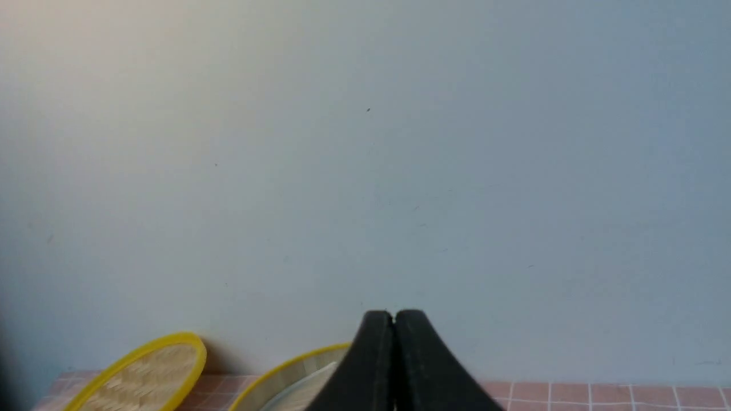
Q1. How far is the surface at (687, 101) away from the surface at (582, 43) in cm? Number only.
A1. 11.9

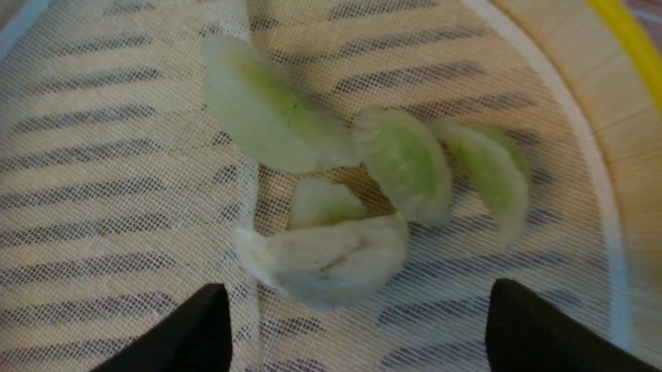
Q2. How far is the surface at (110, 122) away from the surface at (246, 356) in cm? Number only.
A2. 10.6

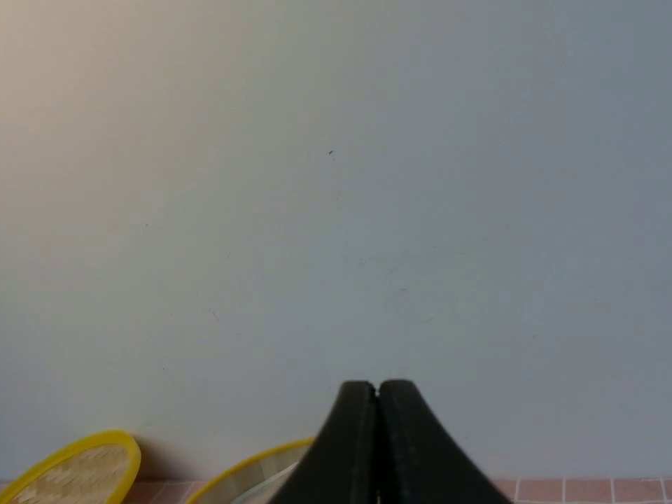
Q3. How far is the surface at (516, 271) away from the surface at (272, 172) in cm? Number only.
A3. 26.7

